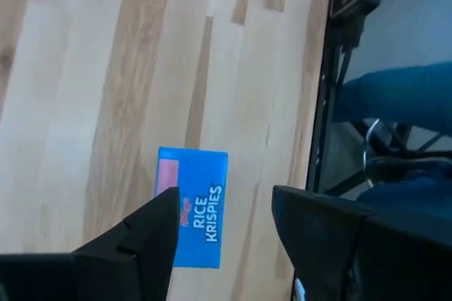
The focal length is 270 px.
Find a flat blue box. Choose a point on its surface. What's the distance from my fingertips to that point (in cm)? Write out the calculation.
Where the fingertips would meet: pixel (226, 199), depth: about 11.0 cm
Flat blue box: pixel (193, 207), depth: about 15.8 cm
Ahead = object depth - fingertip depth = 15.8 - 11.0 = 4.8 cm
Right of the fingertips: about -1.4 cm
Down from the fingertips: about 1.3 cm
Total distance = sqrt(ahead^2 + right^2 + down^2) = sqrt(4.8^2 + (-1.4)^2 + 1.3^2) = 5.2 cm
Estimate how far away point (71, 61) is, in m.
0.265
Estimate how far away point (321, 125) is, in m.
0.314
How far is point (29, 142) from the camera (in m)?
0.256
